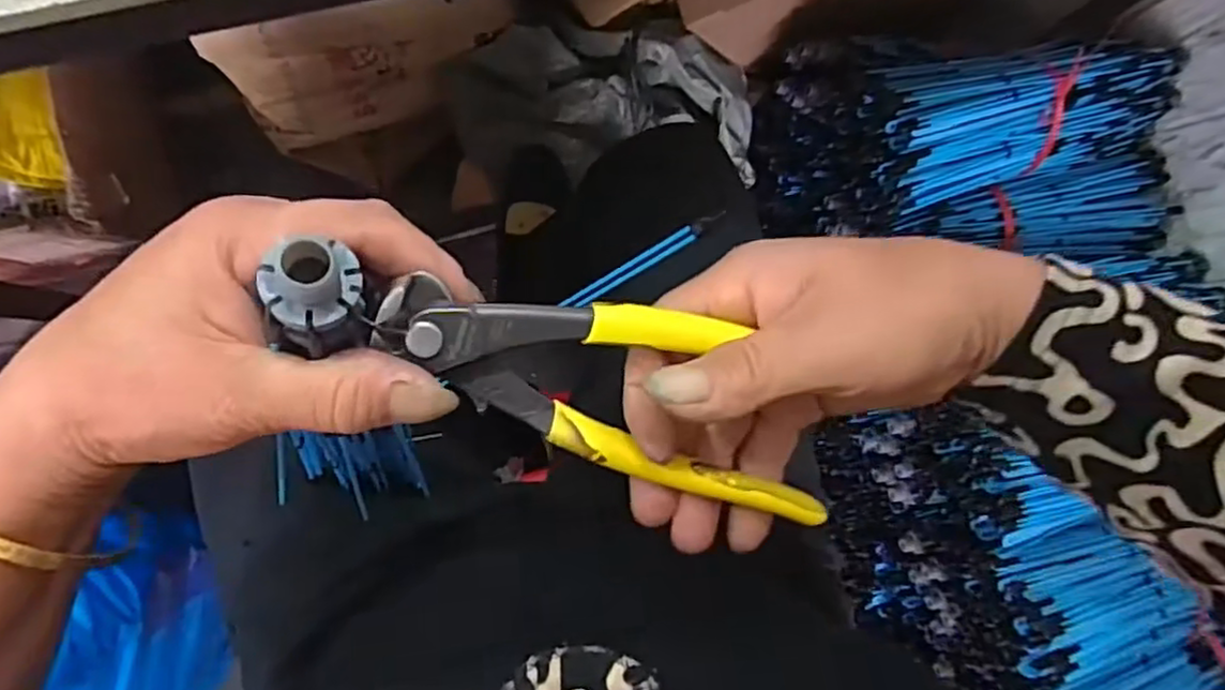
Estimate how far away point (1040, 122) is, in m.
0.605
